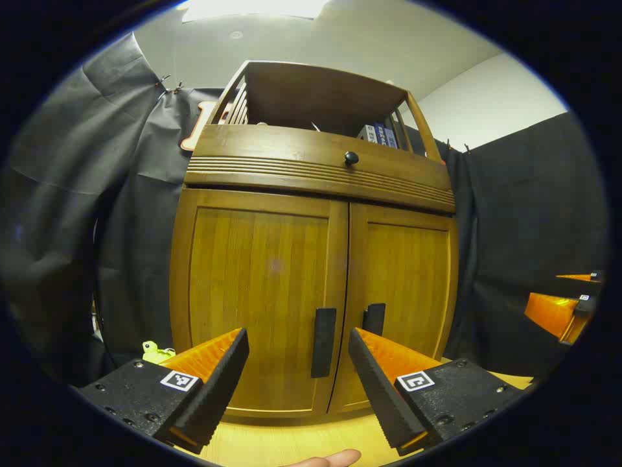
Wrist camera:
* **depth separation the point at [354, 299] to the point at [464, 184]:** 600 mm.
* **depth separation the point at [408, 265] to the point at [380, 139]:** 280 mm.
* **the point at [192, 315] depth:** 260 mm.
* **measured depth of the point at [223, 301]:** 280 mm.
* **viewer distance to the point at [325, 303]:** 314 mm.
